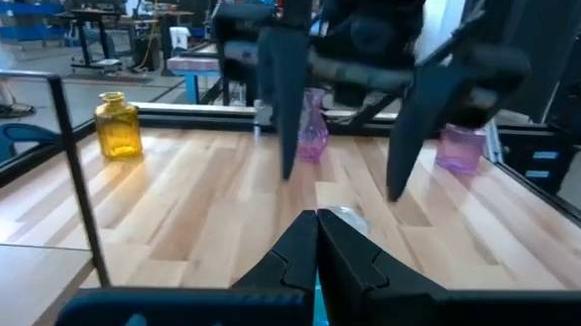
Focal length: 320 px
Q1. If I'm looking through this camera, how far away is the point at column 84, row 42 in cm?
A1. 475.2

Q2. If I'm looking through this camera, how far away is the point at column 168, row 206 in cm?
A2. 39.2

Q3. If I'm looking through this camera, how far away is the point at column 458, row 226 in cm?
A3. 37.9

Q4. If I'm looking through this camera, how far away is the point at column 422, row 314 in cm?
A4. 4.0

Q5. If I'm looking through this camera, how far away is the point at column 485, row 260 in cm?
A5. 32.5

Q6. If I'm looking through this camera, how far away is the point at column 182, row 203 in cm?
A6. 40.0

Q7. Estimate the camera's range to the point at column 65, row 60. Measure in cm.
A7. 476.7

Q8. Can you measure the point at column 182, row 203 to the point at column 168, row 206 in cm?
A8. 1.8

